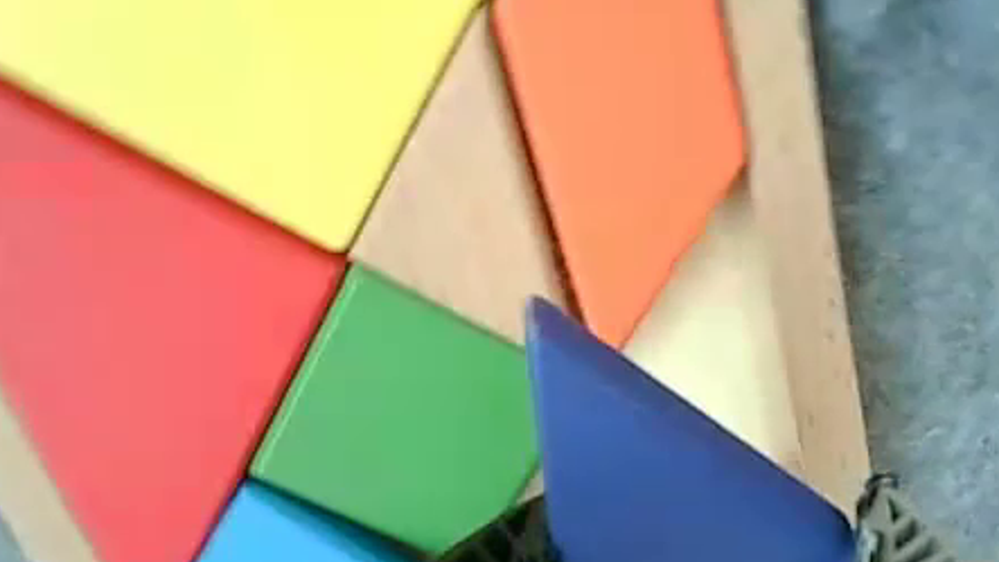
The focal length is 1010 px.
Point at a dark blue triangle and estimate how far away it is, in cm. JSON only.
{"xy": [668, 540], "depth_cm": 11.6}
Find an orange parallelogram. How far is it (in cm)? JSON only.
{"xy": [623, 89], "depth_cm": 12.0}
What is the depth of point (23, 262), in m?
0.126
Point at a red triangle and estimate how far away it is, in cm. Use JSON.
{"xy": [95, 337], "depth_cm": 13.1}
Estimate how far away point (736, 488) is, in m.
0.113
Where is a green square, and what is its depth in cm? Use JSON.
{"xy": [398, 414], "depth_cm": 13.7}
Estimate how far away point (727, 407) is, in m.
0.150
